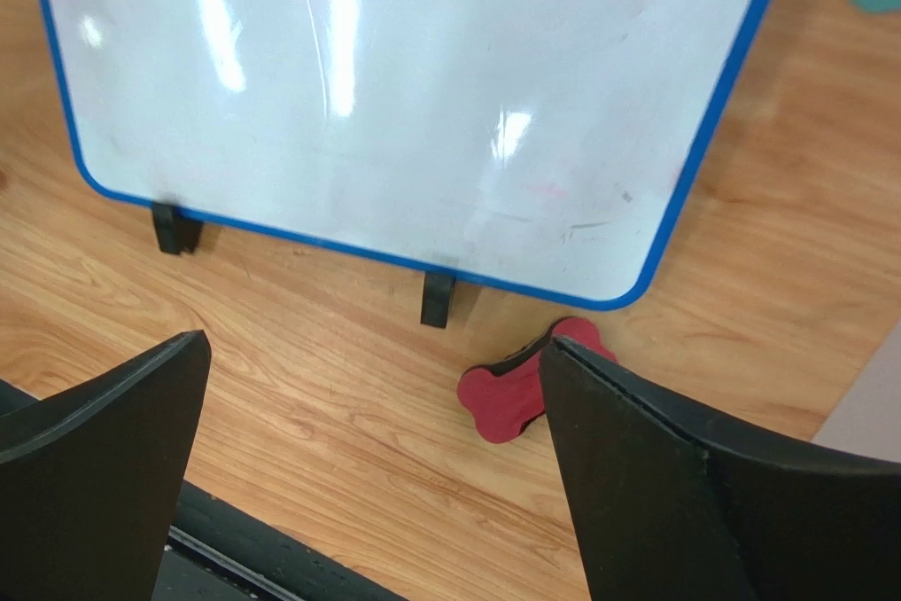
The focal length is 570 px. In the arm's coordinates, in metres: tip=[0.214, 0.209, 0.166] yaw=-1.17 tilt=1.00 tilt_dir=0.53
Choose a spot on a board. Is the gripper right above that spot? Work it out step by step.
Board: at (432, 116)
Where the gripper would land: (434, 341)
Error right in the image ≈ 0.010 m
Error up in the image ≈ 0.089 m
Image right, in the arm's axes = (cos(yaw), sin(yaw)) = (cos(-1.17), sin(-1.17)) = (0.390, -0.921)
Image up, in the arm's axes = (-sin(yaw), cos(yaw)) = (0.921, 0.390)
Move = error right × image right + error up × image up = 0.010 × (0.390, -0.921) + 0.089 × (0.921, 0.390) = (0.086, 0.025) m
Goal = tip + move = (0.214, 0.209) + (0.086, 0.025) = (0.300, 0.234) m
Length of the move = √(0.086² + 0.025²) = 0.090 m
Lined up (within 0.02 m)? 0.090 ≥ 0.02, so no
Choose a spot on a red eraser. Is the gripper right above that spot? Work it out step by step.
Red eraser: at (499, 386)
Where the gripper would land: (434, 341)
Error right in the image ≈ 0.033 m
Error up in the image ≈ -0.020 m
Image right, in the arm's axes = (cos(yaw), sin(yaw)) = (cos(-1.17), sin(-1.17)) = (0.390, -0.921)
Image up, in the arm's axes = (-sin(yaw), cos(yaw)) = (0.921, 0.390)
Move = error right × image right + error up × image up = 0.033 × (0.390, -0.921) + (-0.020) × (0.921, 0.390) = (-0.006, -0.038) m
Goal = tip + move = (0.214, 0.209) + (-0.006, -0.038) = (0.208, 0.171) m
Length of the move = √((-0.006)² + (-0.038)²) = 0.038 m
Lined up (within 0.02 m)? 0.038 ≥ 0.02, so no
